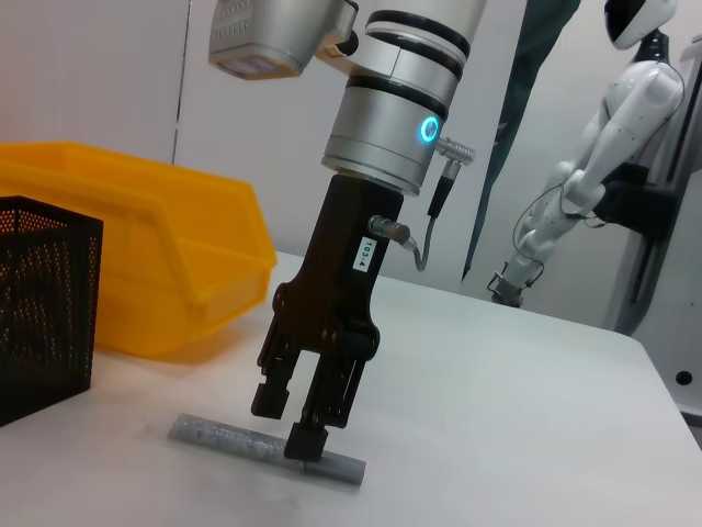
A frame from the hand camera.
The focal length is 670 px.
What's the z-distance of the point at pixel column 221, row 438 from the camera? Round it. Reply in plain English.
Close to 0.38m.
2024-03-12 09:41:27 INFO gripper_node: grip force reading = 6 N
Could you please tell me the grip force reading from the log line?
The grip force reading is 6 N.
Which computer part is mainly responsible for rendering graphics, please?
The graphics processing unit (GPU).
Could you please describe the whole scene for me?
A silver robot arm with a black gripper reaches down over a white tabletop, with its fingers at a grey cylindrical object. A plastic bin and a dark mesh container stand on the left. Another robot arm is visible on the right against a pale background.
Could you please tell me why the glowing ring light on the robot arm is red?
The glowing ring light is actually blue, not red.
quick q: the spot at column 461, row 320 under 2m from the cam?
yes
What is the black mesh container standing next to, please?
The yellow-orange plastic bin.
